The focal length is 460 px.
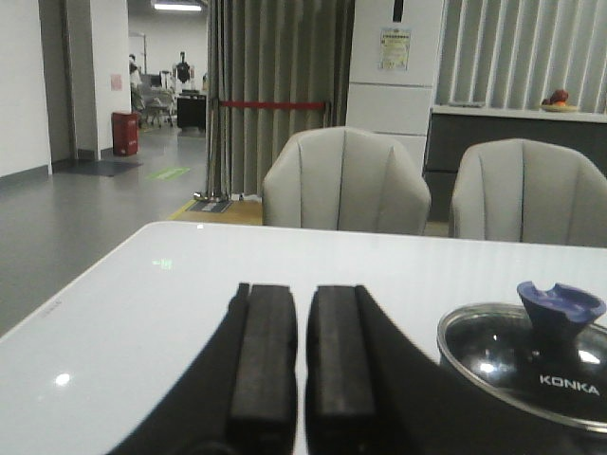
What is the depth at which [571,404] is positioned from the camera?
29.9 cm

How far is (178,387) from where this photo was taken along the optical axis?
7.2cm

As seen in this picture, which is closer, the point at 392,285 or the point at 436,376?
the point at 436,376

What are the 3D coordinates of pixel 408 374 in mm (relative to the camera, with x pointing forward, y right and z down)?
(75, 17, 27)

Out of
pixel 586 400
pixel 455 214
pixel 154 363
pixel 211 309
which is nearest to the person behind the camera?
pixel 586 400

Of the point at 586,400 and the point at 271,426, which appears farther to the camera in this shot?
the point at 586,400

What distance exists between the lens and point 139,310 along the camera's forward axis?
0.584 m

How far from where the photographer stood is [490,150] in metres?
1.374

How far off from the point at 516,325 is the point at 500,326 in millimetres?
13

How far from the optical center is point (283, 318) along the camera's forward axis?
0.095 meters

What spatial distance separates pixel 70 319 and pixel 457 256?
62.5 cm

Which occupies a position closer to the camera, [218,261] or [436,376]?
[436,376]

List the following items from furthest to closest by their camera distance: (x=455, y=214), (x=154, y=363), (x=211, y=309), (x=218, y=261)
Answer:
(x=455, y=214), (x=218, y=261), (x=211, y=309), (x=154, y=363)

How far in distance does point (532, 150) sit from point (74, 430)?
1.374 metres

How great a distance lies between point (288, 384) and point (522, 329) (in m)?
0.356

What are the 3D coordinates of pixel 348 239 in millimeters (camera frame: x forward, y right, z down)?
(907, 86, 64)

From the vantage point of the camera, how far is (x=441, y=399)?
0.226ft

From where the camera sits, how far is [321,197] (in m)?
1.402

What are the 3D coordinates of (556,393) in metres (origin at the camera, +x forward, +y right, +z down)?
(0.306, 0.164, 0.122)

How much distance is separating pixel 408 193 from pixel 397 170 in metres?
0.080

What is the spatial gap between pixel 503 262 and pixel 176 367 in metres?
0.600

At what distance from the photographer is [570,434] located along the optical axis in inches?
11.42

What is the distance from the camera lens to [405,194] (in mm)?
1324
